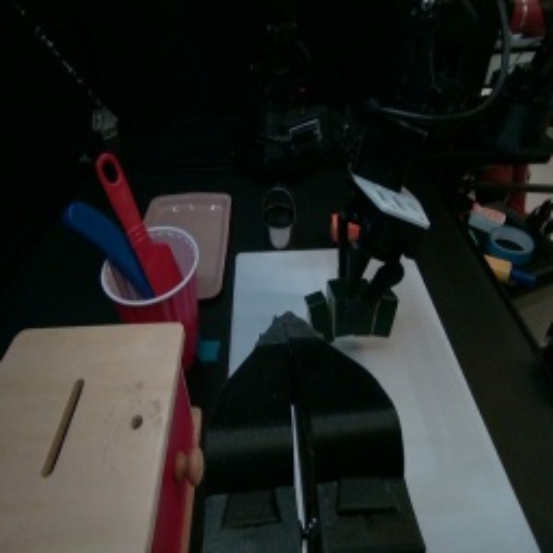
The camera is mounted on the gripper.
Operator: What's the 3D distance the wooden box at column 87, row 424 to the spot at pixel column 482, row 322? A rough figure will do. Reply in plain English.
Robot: The distance of the wooden box at column 87, row 424 from the spot at pixel column 482, row 322 is about 39 cm.
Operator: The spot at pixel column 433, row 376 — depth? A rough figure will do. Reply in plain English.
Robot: The distance between the lens and the spot at pixel column 433, row 376 is 33 cm.
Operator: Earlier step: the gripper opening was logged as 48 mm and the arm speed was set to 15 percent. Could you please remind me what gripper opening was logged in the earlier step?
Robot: The gripper opening was logged as 48 mm.
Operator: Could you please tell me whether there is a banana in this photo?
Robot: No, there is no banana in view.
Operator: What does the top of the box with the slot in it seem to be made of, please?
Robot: Light-coloured wood.
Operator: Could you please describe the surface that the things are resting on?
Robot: They are on a dark tabletop, part of which is covered by a flat white sheet or board.
